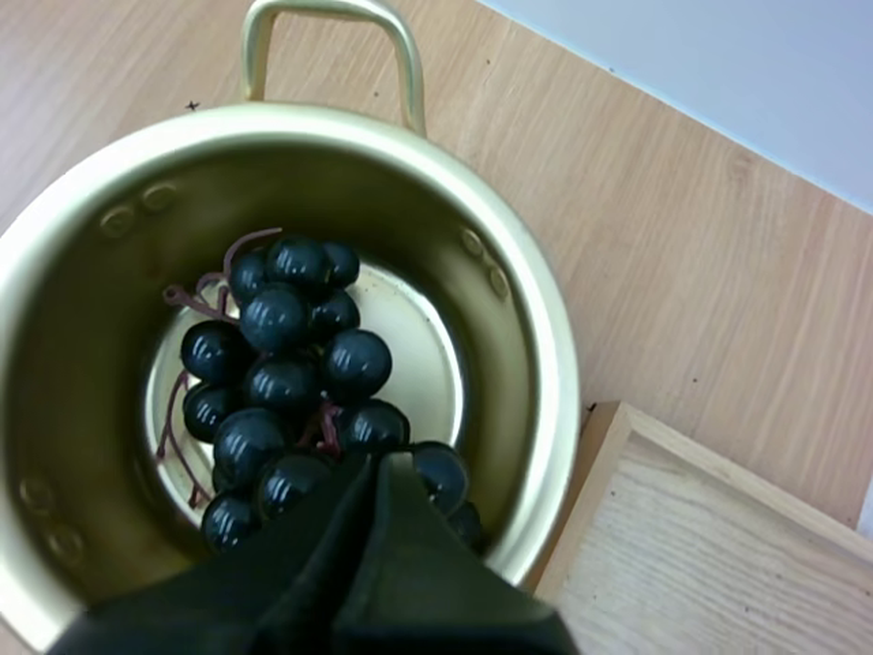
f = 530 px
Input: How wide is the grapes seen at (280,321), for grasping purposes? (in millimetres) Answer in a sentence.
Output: To fit around the grapes seen at (280,321), the fingers should spread 20 millimetres.
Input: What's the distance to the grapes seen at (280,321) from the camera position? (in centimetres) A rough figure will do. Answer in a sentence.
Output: From where the picture was taken, the grapes seen at (280,321) is about 15 centimetres away.
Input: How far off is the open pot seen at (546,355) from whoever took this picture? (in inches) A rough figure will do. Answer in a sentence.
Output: The open pot seen at (546,355) appears at a camera distance of 6 inches.
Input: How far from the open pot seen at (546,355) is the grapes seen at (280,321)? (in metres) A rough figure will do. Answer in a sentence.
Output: The estimated distance from the open pot seen at (546,355) to the grapes seen at (280,321) is 0.08 metres.
